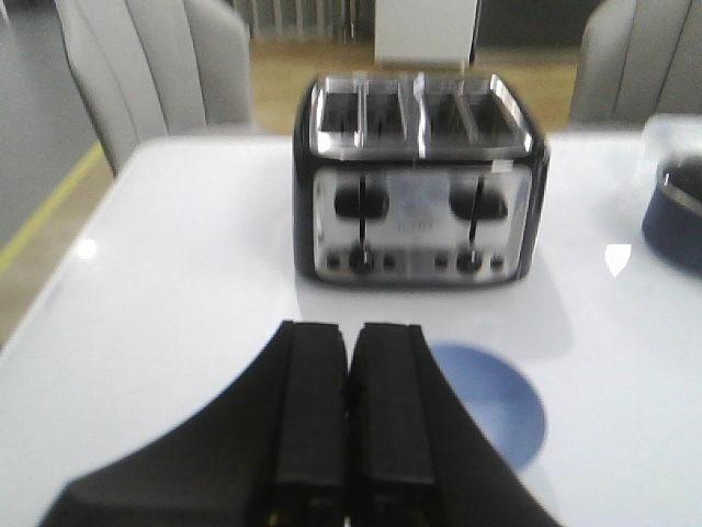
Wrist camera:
Depth-wise, of point (246, 217) and the blue bowl located at (488, 405), the nearer is the blue bowl located at (488, 405).
Depth-wise, of point (108, 250) and point (521, 359), the nearer is point (521, 359).
Depth-wise, of point (426, 350) and point (314, 107), the nearer is point (426, 350).
Depth-wise, of point (282, 385) and point (566, 357), the nearer is point (282, 385).
